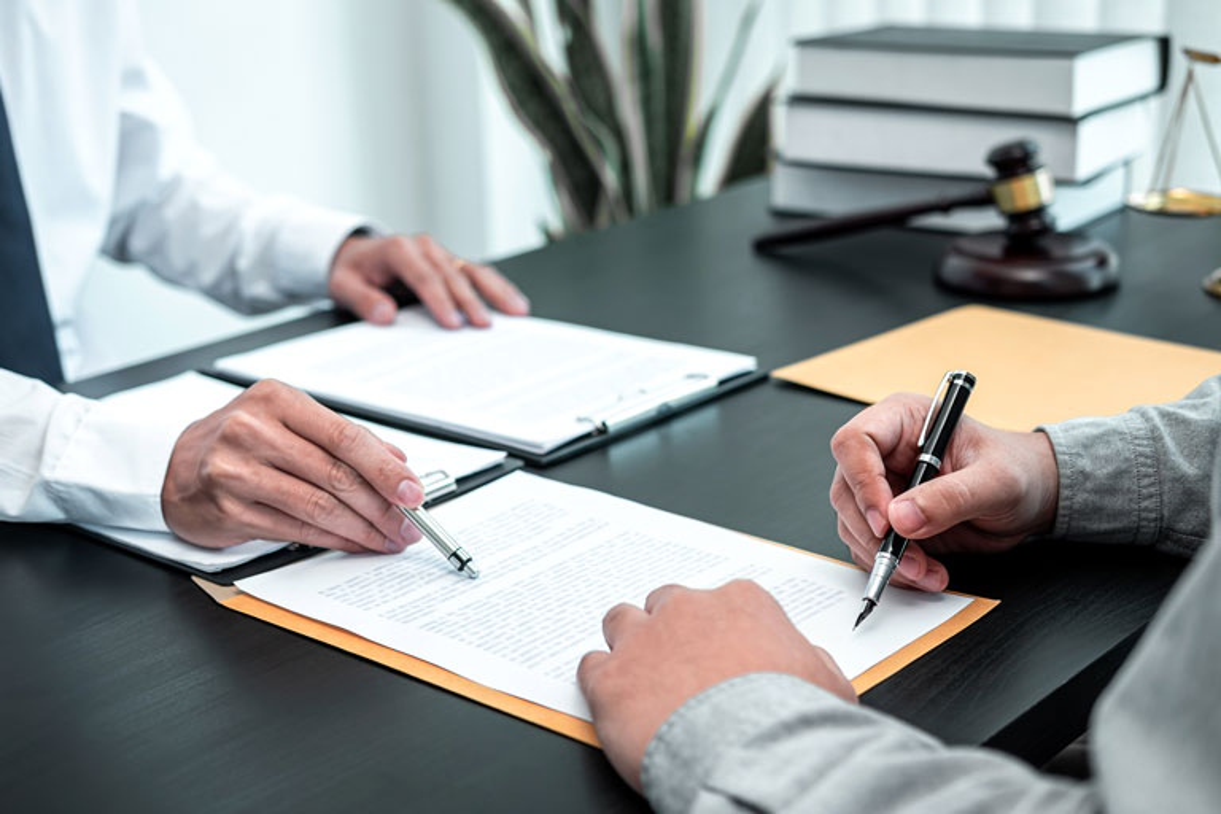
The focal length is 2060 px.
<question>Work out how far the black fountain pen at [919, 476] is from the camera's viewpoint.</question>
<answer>The estimated depth of the black fountain pen at [919, 476] from the camera is 98.4 centimetres.</answer>
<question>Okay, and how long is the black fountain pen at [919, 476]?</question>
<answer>Judging from the image, the black fountain pen at [919, 476] is about 13.5 centimetres long.</answer>
